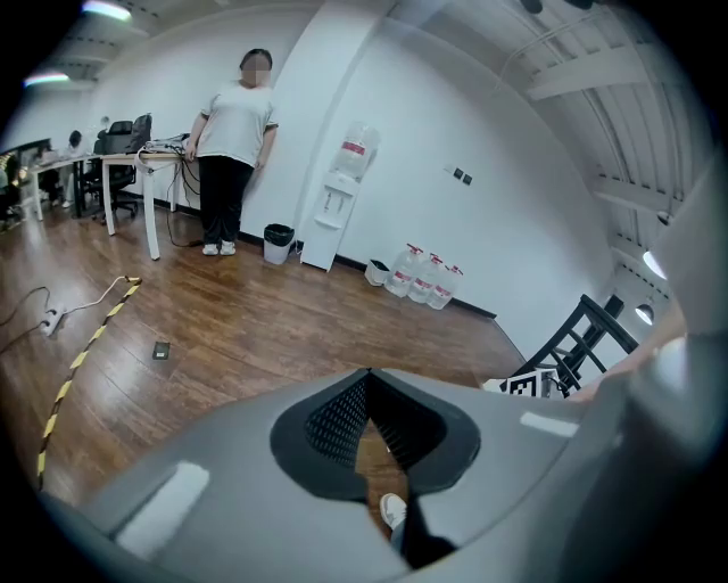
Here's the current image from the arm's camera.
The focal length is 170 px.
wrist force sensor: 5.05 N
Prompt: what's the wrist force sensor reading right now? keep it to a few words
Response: 5.05 N

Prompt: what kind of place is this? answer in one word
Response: office

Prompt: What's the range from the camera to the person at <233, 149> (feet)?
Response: Depth: 2.5 ft.

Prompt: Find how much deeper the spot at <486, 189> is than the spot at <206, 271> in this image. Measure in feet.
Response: Roughly 1.7 ft.

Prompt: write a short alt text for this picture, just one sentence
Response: a fisheye view from a gripper shows someone in a white t-shirt standing against a white wall near a water dispenser.

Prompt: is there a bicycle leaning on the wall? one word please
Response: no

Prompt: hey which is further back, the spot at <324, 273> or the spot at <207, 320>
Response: That's the spot at <324, 273>.

